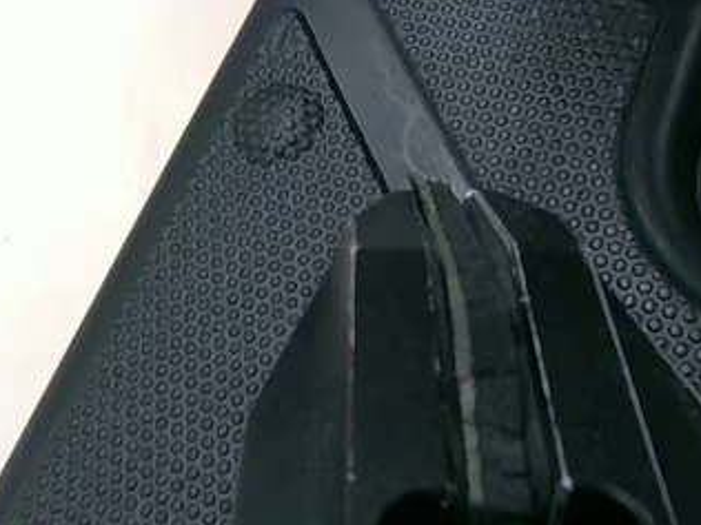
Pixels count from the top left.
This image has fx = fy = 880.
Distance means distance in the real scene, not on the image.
Prompt: Give an estimate of the distance between the spot at (x=595, y=244) and the spot at (x=225, y=415). Round it. Answer in a sentence.
Response: The Euclidean distance from the spot at (x=595, y=244) to the spot at (x=225, y=415) measures 5 centimeters.

Prompt: How far from the camera would you say the spot at (x=595, y=244) is? Round it. Answer in a sentence.
Response: Along the camera's viewing axis, the spot at (x=595, y=244) is 10 centimeters out.

Prompt: Quick one: the spot at (x=287, y=69) nearer the lens than the spot at (x=653, y=140)?
Response: No.

Prompt: The spot at (x=522, y=69) — depth? Round it. Answer in a sentence.
Response: From the lens, the spot at (x=522, y=69) is about 11 centimeters away.

Prompt: What depth would a depth sensor at the camera report for the spot at (x=251, y=264)? Round it. Answer in a sentence.
Response: Seen from the camera, the spot at (x=251, y=264) lies at a depth of 11 centimeters.

Prompt: Looking at this photo, what's the depth of the spot at (x=613, y=278)? Round it. Answer in a sentence.
Response: The camera is separated from the spot at (x=613, y=278) by 9 centimeters.

Prompt: does the spot at (x=225, y=415) sit further than 5.4 centimeters away from the lens
Response: Yes.

Prompt: How distant is the spot at (x=653, y=140) from the spot at (x=522, y=69)? Round it. Answer in a sentence.
Response: A string stretched from the spot at (x=522, y=69) to the spot at (x=653, y=140) would measure 2 centimeters.

